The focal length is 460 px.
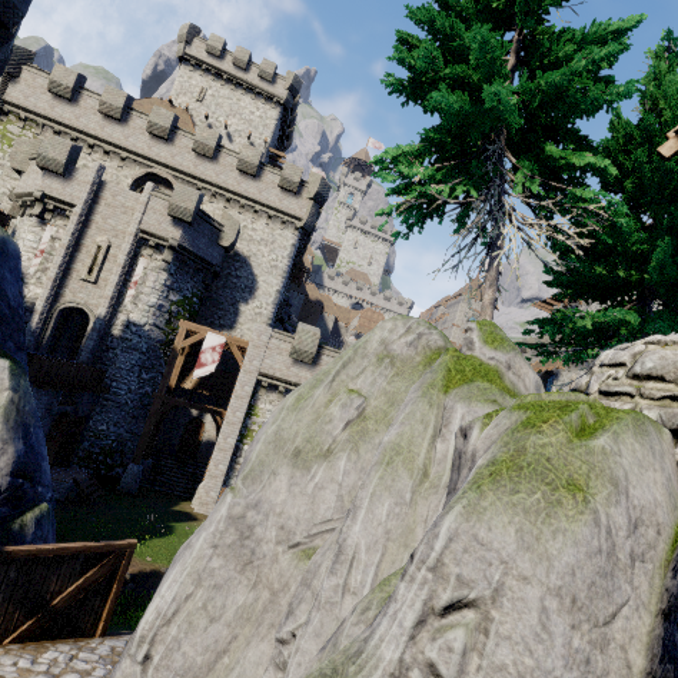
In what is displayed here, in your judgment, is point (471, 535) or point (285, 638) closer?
point (471, 535)

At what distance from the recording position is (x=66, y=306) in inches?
1075

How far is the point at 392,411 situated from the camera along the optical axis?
6.37m

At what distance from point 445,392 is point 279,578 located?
2.78m

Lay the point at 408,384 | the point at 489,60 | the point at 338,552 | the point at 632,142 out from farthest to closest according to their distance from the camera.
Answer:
the point at 632,142
the point at 489,60
the point at 408,384
the point at 338,552

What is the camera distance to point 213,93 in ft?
156

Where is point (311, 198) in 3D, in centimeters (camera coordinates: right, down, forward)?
(-184, -1000, 3434)

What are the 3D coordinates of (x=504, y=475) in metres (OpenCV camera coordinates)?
(0.88, 0.73, 2.31)

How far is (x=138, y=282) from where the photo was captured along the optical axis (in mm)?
28175

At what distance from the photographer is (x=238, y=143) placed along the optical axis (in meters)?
47.3

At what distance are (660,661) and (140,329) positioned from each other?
2920 centimetres

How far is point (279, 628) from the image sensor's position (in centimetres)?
402

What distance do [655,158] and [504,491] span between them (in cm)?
1109

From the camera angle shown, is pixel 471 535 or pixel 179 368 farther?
pixel 179 368

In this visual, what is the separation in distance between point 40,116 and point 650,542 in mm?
39137

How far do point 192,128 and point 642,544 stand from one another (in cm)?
4938

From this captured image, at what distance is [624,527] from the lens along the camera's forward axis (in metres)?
2.12

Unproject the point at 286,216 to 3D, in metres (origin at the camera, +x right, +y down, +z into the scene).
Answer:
(-3.59, -8.64, 34.33)

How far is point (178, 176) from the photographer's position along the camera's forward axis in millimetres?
33309

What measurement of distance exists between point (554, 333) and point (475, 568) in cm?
973

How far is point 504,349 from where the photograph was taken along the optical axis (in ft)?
21.0

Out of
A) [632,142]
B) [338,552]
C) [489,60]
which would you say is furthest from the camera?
[632,142]

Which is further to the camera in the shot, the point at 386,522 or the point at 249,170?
the point at 249,170
